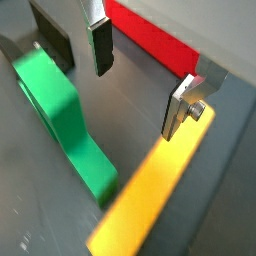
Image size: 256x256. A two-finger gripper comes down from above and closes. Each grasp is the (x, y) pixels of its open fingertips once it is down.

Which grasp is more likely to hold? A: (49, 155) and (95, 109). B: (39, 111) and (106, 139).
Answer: A

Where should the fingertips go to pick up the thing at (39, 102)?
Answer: [[45, 145], [89, 104]]

